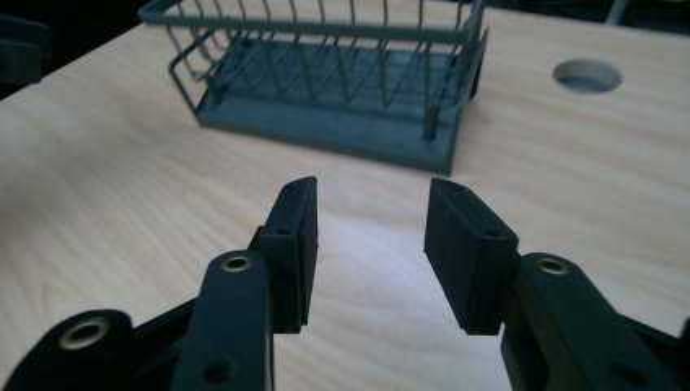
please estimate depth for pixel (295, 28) It's 23.5 centimetres away.
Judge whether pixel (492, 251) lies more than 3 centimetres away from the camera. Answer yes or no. yes
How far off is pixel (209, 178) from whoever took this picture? Looks like 28.4 centimetres.
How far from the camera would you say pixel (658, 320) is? Roughly 17.0 centimetres.
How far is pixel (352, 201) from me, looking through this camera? Maybe 24.6 centimetres.
